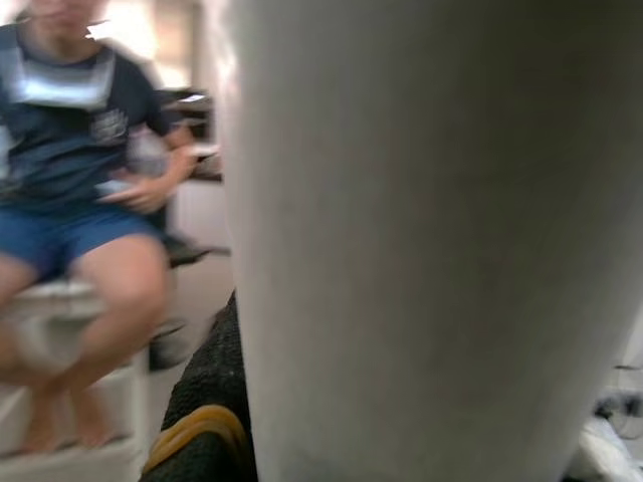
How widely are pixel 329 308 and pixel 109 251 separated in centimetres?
104.6

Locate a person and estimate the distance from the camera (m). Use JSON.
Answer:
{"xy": [81, 171], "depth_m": 0.953}

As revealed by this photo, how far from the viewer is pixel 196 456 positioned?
0.197 ft

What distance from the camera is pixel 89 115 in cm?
94.6

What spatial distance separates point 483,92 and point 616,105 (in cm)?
1.4

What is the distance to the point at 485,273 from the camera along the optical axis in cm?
4.4

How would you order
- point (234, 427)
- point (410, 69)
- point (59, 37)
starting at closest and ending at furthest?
point (410, 69) → point (234, 427) → point (59, 37)

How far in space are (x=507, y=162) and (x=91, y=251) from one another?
1072 millimetres

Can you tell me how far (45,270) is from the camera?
0.990 m

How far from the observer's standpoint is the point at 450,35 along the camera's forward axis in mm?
38

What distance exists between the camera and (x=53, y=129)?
0.923m

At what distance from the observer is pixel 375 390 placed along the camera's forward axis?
0.051 meters

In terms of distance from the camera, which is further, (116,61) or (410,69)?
(116,61)

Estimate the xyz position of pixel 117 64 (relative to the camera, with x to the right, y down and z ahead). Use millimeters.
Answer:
(-487, -406, 980)

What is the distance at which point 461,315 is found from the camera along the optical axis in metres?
0.046

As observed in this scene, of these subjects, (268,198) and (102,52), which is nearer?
(268,198)

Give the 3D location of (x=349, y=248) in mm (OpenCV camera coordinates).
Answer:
(3, 2, 46)

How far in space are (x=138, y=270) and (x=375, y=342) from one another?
3.410ft
